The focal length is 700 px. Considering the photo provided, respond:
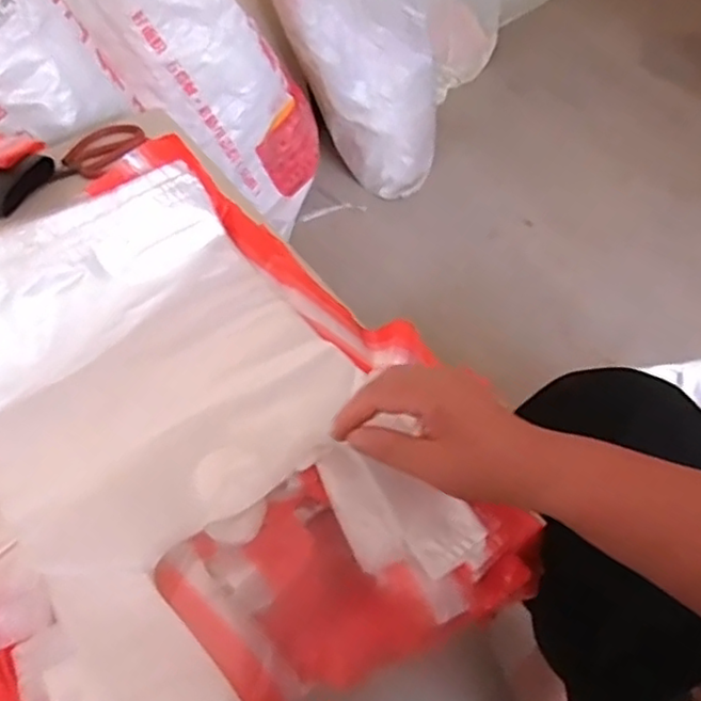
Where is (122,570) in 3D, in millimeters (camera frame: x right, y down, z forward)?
(-155, 149, 465)

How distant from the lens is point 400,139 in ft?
4.764

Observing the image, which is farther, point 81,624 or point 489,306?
point 489,306

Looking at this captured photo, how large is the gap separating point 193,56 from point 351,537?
0.934 m

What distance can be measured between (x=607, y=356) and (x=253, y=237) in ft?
2.855

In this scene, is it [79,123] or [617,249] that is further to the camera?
[617,249]

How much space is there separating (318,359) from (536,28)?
5.225 feet

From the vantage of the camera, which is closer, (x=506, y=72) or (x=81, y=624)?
(x=81, y=624)

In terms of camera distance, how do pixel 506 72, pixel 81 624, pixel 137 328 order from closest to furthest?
pixel 81 624, pixel 137 328, pixel 506 72

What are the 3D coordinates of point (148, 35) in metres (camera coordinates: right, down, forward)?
(-0.324, -0.505, 1.116)

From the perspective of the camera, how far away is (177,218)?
628 mm

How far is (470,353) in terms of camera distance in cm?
135.8

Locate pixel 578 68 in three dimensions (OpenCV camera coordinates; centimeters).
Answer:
(55.0, -67.9, 170.2)

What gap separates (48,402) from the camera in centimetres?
56.7

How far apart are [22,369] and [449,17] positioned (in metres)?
1.545

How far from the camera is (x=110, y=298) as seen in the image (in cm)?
60.4

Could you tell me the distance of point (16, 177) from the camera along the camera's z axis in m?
0.928

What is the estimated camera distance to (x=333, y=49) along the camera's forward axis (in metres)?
1.322

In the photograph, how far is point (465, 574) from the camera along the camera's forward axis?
50.9cm

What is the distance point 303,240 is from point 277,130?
23.3 cm

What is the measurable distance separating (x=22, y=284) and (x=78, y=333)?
0.060m

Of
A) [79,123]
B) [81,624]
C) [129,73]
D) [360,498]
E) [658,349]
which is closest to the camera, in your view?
[81,624]

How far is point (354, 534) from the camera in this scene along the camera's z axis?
51.1 centimetres
